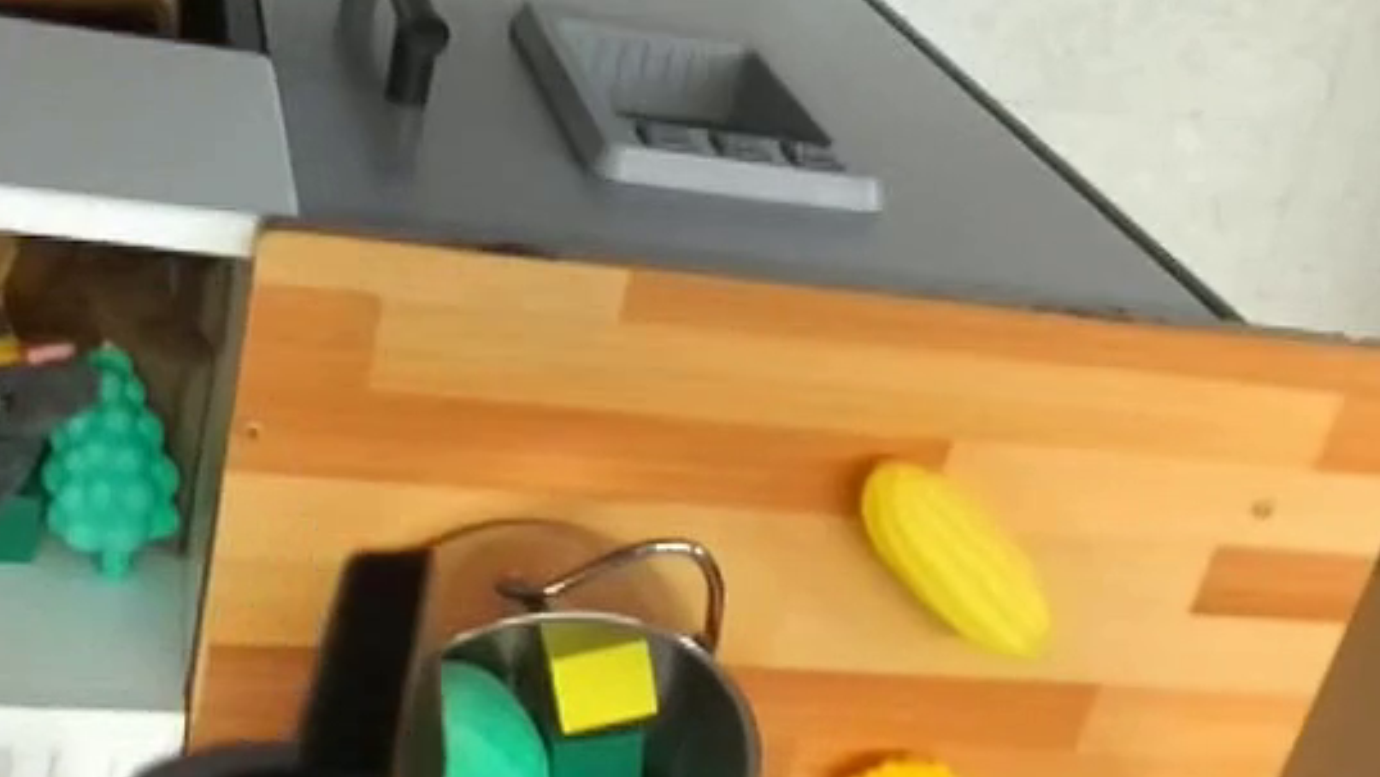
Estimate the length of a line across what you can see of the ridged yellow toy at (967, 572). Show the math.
Real span ≈ 7.8 cm
Opposite edges: (871, 468), (1041, 653)
Apparent span = √((1041 − 871)² + (653 − 468)²) = 251 px
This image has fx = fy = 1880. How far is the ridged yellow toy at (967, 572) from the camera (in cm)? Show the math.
Distance = focal length × real span ÷ apparent span = 1880 × 7.8 ÷ 251 = 58.4 cm
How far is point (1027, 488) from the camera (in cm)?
60.7
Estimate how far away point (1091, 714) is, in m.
0.661
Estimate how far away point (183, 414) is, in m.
0.604
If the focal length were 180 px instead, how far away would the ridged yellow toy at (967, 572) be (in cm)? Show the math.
Distance = focal length × real span ÷ apparent span = 180 × 7.8 ÷ 251 = 5.6 cm
